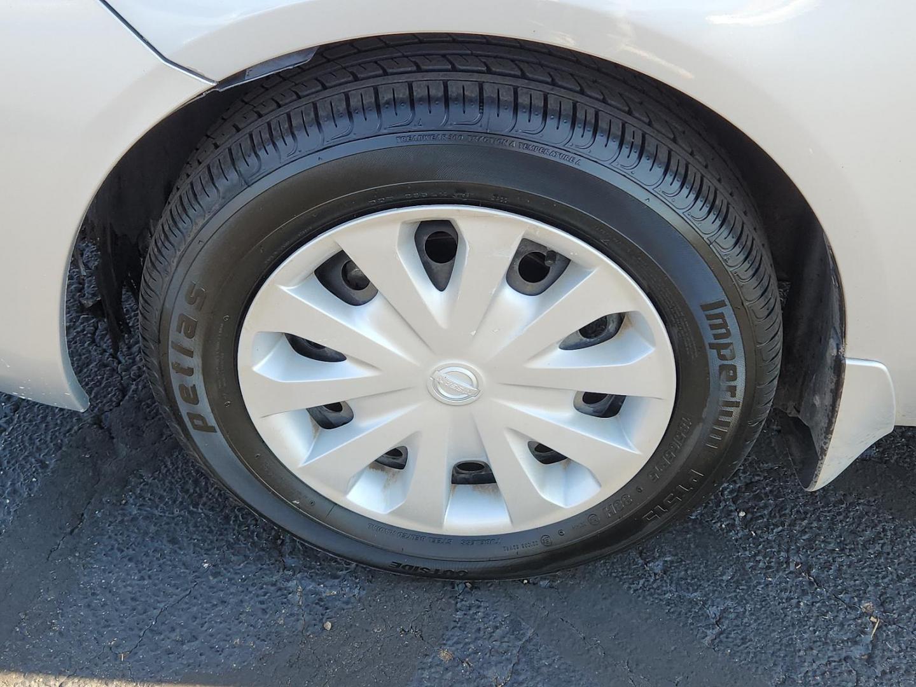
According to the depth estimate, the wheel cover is 118 centimeters from the camera.
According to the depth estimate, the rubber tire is 108 centimeters from the camera.
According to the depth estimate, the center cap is 119 centimeters from the camera.
